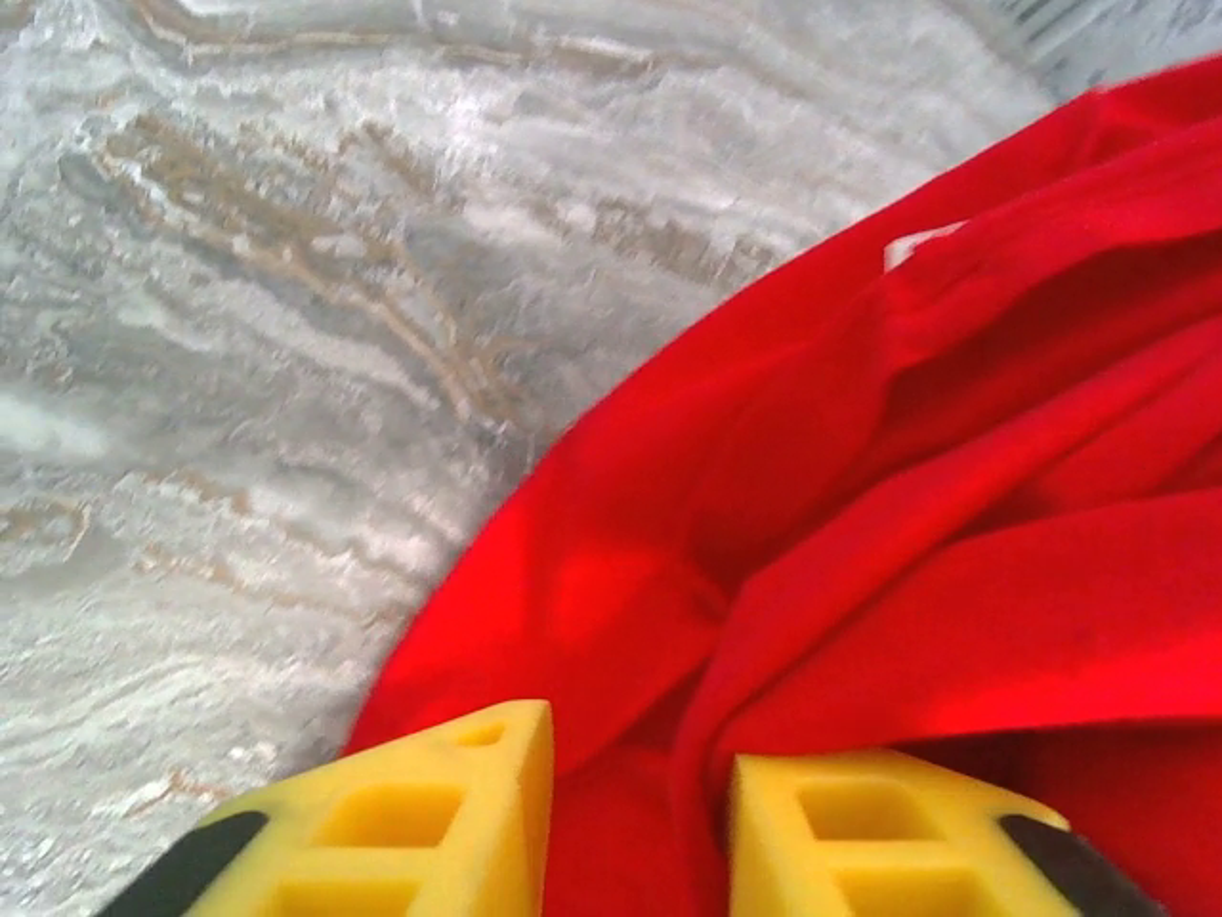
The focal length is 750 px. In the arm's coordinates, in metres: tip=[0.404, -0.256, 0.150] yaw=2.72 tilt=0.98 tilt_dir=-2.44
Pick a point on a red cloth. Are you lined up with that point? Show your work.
Red cloth: at (842, 568)
Going straight down, the gripper lands at: (366, 757)
Gap right in the image ≈ 0.008 m
Gap up in the image ≈ 0.017 m
Image right, in the arm's axes = (cos(yaw), sin(yaw)) = (cos(2.72), sin(2.72)) = (-0.912, 0.409)
Image up, in the arm's axes = (-sin(yaw), cos(yaw)) = (-0.409, -0.912)
Move = gap right × image right + gap up × image up = 0.008 × (-0.912, 0.409) + 0.017 × (-0.409, -0.912) = (-0.014, -0.012) m
New position = tip + move = (0.404, -0.256) + (-0.014, -0.012) = (0.390, -0.268) m
Length of the move = √((-0.014)² + (-0.012)²) = 0.018 m
Lined up (within 0.02 m)? 0.018 < 0.02, so yes
